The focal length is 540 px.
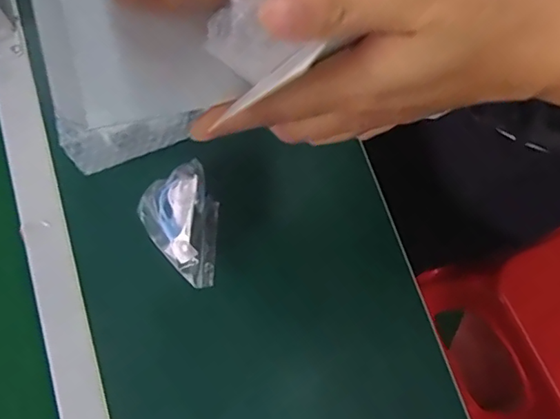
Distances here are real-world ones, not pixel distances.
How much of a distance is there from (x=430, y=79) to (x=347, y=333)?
1.513ft

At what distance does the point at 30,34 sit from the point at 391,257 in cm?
47.1

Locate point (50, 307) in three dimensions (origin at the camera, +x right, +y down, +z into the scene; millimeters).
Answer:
(-205, 87, 485)

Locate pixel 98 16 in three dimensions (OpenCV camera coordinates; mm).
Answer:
(-85, -90, 254)

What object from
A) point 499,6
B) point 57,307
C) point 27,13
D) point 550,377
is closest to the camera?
point 499,6

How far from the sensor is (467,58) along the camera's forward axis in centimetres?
20.0

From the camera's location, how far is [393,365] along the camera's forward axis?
0.60 metres

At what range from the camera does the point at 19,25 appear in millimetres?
570

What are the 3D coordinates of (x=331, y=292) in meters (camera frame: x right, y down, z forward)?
(0.061, 0.098, 0.642)

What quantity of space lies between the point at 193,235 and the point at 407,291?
0.935 feet

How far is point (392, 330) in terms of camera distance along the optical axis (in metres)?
0.62

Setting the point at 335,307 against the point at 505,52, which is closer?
the point at 505,52

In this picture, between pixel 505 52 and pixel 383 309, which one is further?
pixel 383 309

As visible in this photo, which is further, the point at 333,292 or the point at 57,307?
the point at 333,292

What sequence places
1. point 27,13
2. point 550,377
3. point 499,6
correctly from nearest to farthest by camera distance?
point 499,6, point 27,13, point 550,377

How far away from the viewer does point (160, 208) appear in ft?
1.67

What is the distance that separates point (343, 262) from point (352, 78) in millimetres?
458

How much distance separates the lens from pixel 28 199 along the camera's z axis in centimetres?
52.2

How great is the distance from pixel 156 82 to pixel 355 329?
0.45 meters

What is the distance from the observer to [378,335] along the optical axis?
0.62 metres

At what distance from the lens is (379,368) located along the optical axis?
1.983 ft

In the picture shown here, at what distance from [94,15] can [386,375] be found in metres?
0.49

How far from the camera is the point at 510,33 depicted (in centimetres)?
19.5
